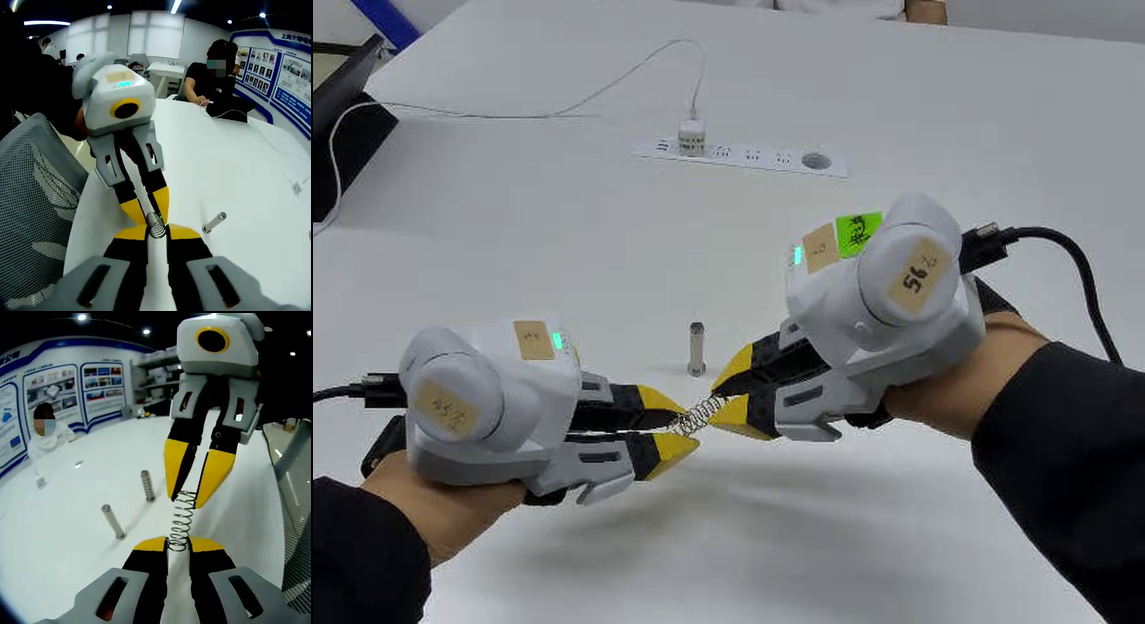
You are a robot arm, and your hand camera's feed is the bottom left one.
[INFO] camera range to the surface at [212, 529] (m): 0.17
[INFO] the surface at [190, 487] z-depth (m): 0.26
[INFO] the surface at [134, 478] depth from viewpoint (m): 0.32
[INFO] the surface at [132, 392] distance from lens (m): 2.66
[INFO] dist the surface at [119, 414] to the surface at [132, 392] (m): 0.61
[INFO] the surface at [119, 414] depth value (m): 2.58
